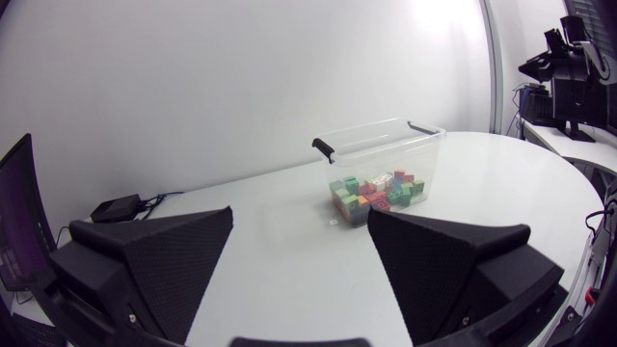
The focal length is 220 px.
Query: From where this photo was taken, how far away is the spot at (287, 113) in centimeters?
Result: 77.8
Query: From where this photo was taken, how far away is the spot at (174, 64) in centimeters?
Result: 63.0
Query: From where this photo was taken, how far away is the spot at (279, 287) in centimeters?
Result: 33.6
Query: From where this photo was taken, how far away is the spot at (476, 90) in centimeters?
Result: 93.6
Query: From where this photo was taken, how far away is the spot at (470, 129) in centimeters?
Result: 100.8
Query: From where this photo was taken, how far away is the spot at (186, 163) in centimeters?
Result: 75.3
Query: Need depth of the spot at (137, 71) from the camera. (Unit: centimeters)
Result: 59.8
Query: Tell me the distance between the spot at (174, 64) and the spot at (137, 71). (Unit: centimeters)
Result: 16.4
